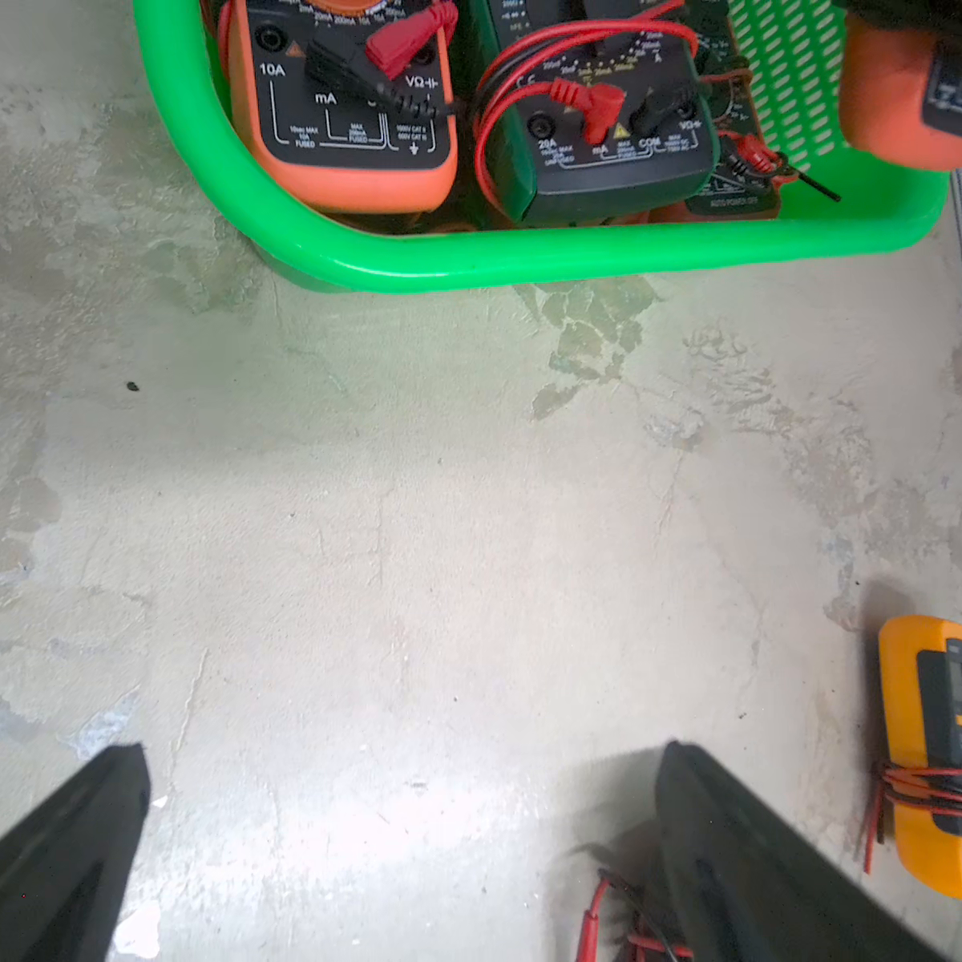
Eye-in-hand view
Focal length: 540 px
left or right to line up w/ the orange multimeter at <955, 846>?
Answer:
For the orange multimeter at <955, 846>, it's right.
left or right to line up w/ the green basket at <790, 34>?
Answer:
For the green basket, it's right.
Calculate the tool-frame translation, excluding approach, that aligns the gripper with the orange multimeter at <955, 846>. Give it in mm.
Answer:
Shift 289 mm right and 207 mm down.
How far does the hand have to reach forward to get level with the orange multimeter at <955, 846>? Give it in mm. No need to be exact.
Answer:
Estimated 106 mm.
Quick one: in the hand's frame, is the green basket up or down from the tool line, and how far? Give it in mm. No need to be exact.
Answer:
Nudge it 157 mm up.
